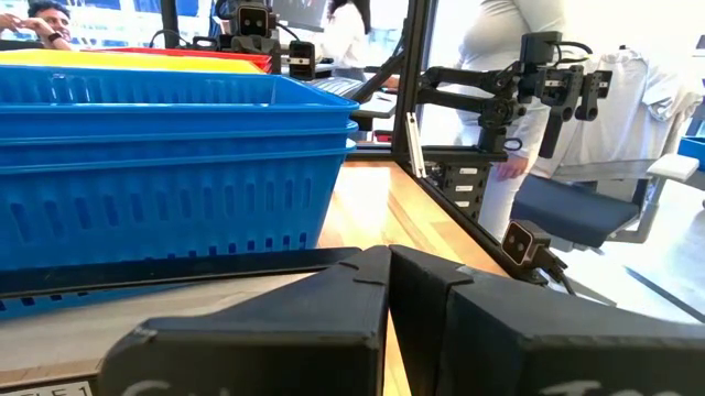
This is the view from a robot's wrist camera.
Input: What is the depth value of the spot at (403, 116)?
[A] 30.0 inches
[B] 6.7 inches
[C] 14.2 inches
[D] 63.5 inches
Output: A
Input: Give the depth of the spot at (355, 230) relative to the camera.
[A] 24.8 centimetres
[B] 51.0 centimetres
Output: B
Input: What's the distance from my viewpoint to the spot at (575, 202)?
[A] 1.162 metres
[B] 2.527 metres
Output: A
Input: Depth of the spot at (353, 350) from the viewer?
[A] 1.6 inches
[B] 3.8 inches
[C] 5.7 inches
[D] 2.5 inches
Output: A
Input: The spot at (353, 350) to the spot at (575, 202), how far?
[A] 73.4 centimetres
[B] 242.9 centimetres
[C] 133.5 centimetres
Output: C
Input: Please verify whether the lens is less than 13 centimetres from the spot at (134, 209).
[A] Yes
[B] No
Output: B
